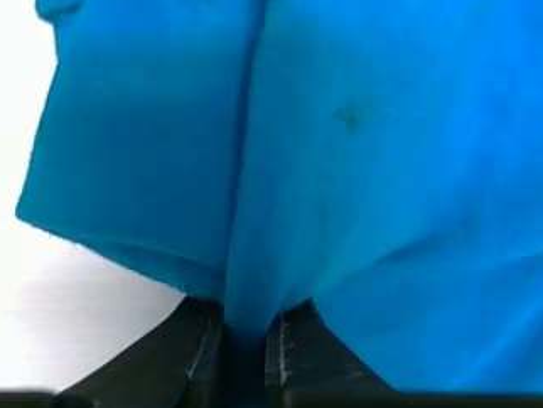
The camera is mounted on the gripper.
Need depth of the point at (233, 51) from the camera.
roughly 13.8 centimetres
Which sits in front relative to the camera, the point at (381, 253) or the point at (429, 332)?
the point at (381, 253)
Q: distance between the point at (233, 51) and the point at (381, 253)?
roughly 5.4 centimetres
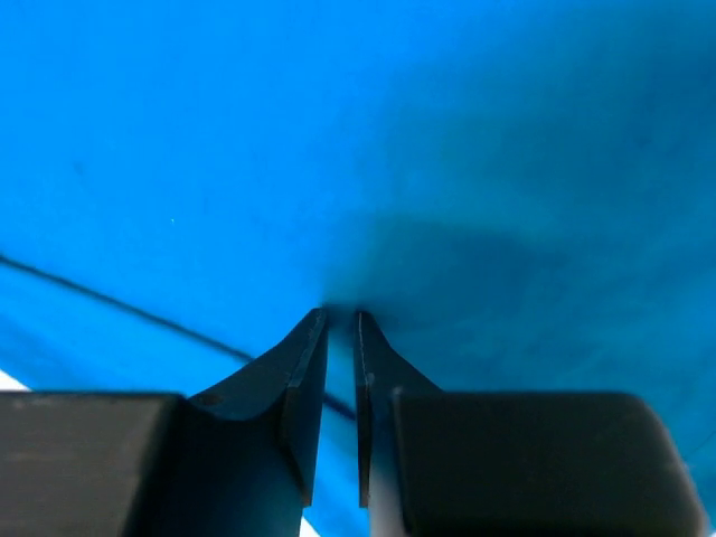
Need depth of the point at (594, 238) from the camera.
roughly 10.8 centimetres
Which sits in front relative to the camera, the point at (110, 326) or the point at (86, 379)?
the point at (110, 326)
Q: distance between the point at (594, 238) and the point at (86, 379)?
roughly 26.4 centimetres
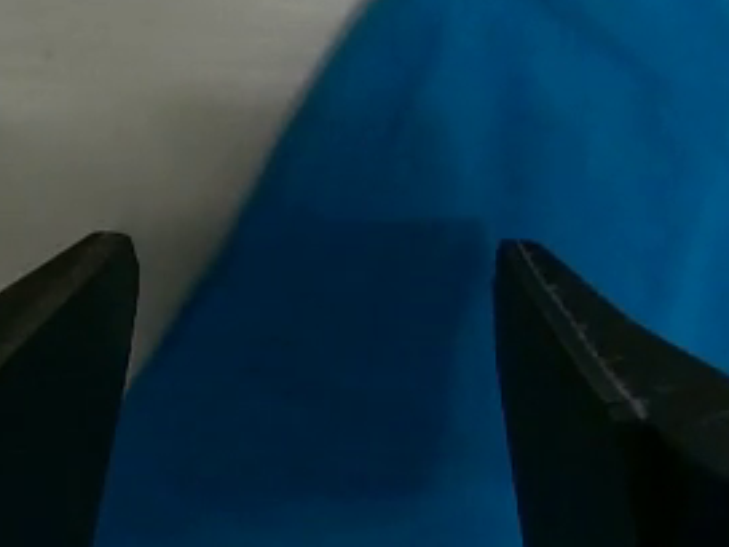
Need depth of the point at (368, 457) from the camera.
roughly 16.6 centimetres
Q: distance between the point at (138, 320) and the point at (368, 457)?
roughly 4.1 centimetres
